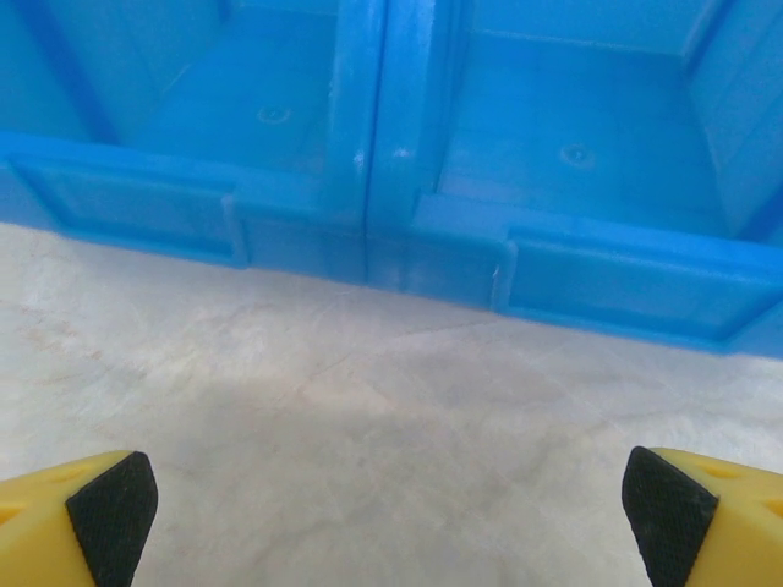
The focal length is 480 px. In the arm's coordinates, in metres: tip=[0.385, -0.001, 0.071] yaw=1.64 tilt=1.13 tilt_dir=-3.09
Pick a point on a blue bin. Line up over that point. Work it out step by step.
Blue bin: pixel (578, 168)
Going straight down, the gripper lands at: (381, 538)
Gap right in the picture ≈ 0.091 m
Gap up in the picture ≈ 0.153 m
Picture right, in the arm's axes = (cos(yaw), sin(yaw)) = (cos(1.64), sin(1.64)) = (-0.069, 0.998)
Picture up, in the arm's axes = (-sin(yaw), cos(yaw)) = (-0.998, -0.069)
Move = gap right · picture right + gap up · picture up = 0.091 · (-0.069, 0.998) + 0.153 · (-0.998, -0.069) = (-0.159, 0.080) m
Goal = tip + move = (0.385, -0.001) + (-0.159, 0.080) = (0.226, 0.079) m
Length of the move = √((-0.159)² + 0.080²) = 0.178 m
Lined up before moving (within 0.02 m)? 0.178 ≥ 0.02, so no
